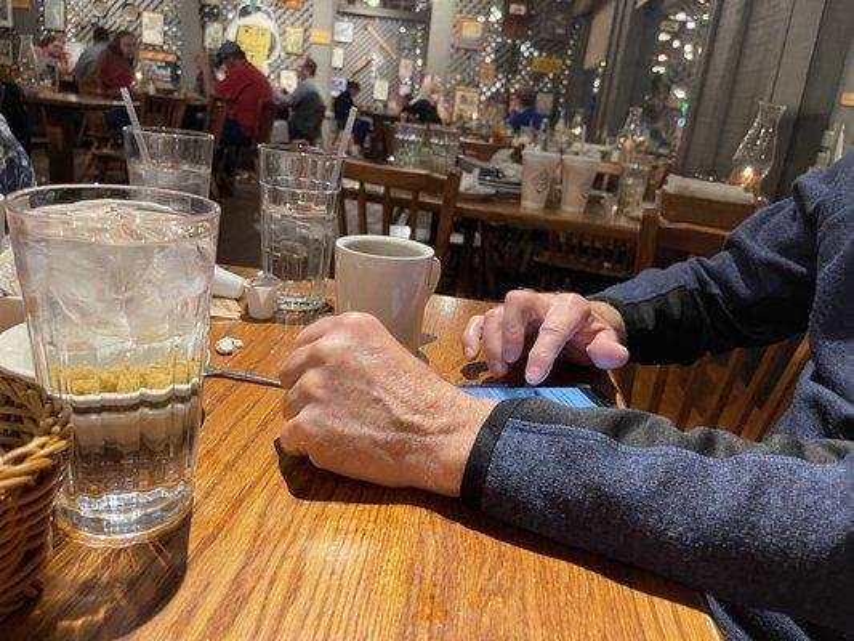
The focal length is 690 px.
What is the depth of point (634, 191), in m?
2.654
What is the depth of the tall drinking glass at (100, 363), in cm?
45.7
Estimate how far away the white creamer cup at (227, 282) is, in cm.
98.7
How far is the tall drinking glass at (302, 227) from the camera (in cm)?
103.0
